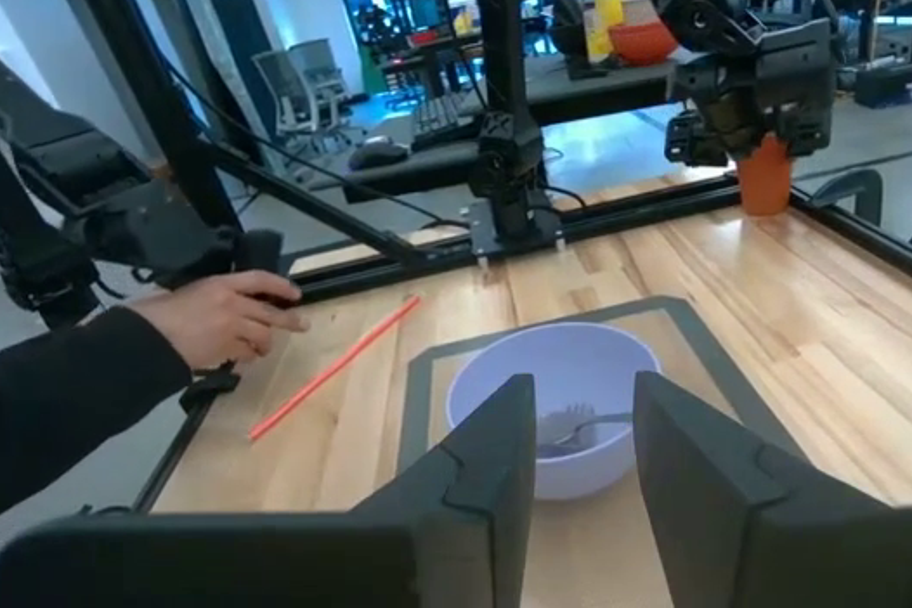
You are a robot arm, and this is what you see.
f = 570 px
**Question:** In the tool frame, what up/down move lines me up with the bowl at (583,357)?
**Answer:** Down by 14.4cm

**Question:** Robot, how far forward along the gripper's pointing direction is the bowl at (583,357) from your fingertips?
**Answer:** Roughly 30.7cm

